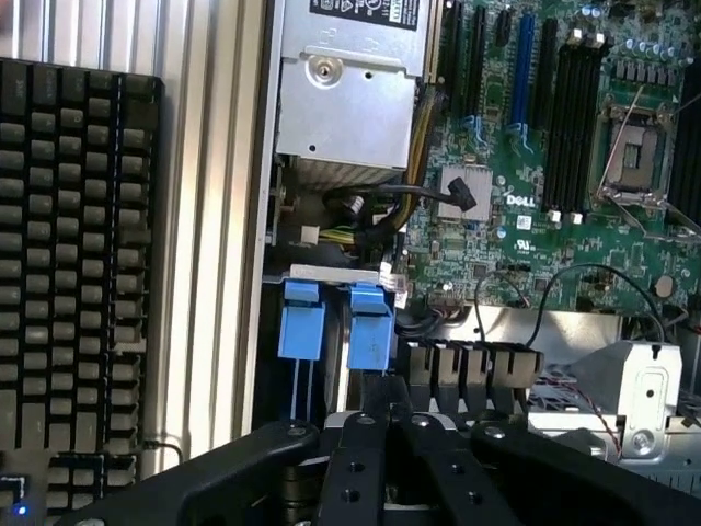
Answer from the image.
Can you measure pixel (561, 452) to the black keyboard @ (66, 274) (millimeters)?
Around 335 mm.

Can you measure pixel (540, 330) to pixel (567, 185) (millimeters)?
Around 132 mm.

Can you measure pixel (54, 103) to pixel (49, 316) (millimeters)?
Around 153 mm.

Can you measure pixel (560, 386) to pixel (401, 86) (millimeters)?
Around 284 mm.

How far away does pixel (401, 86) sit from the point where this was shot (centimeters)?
Somewhere near 20.2 cm.

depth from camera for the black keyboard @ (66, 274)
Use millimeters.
That's 311 mm.

